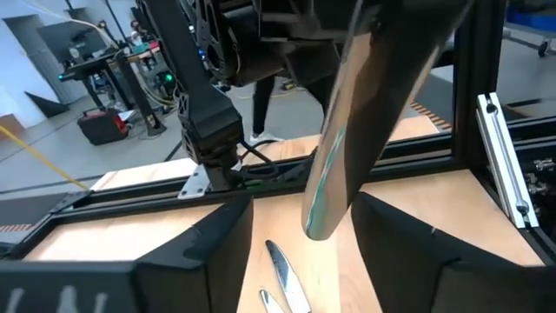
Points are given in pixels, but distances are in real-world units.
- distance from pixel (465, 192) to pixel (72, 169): 4.247 meters
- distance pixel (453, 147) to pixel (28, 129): 6.732 meters
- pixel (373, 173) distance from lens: 0.418 meters
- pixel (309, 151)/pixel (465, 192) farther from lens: pixel (309, 151)
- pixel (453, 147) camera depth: 0.391 meters
